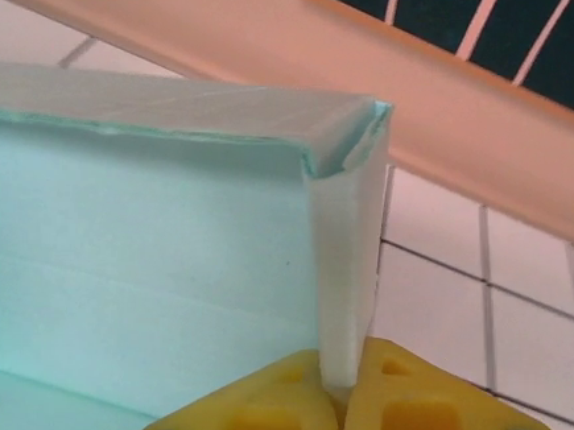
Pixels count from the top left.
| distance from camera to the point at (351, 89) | 490 mm |
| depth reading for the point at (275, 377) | 80 mm |
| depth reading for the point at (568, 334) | 426 mm |
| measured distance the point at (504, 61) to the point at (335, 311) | 430 mm |
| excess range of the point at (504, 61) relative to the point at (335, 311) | 360 mm |
